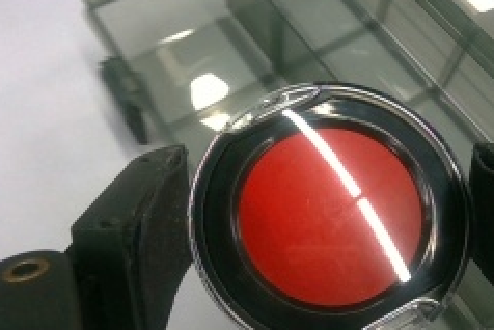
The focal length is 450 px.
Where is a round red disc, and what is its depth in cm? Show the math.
Pixel: (328, 202)
Edge pixels: (239, 217), (422, 217)
Apparent span = 422 - 239 = 183 px
Real span ≈ 3.6 cm
Distance from the camera = focal length * real span / apparent span = 450 * 3.6 / 183 = 8.9 cm
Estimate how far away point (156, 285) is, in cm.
7.5
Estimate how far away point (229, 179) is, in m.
0.090
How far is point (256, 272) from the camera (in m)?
0.087
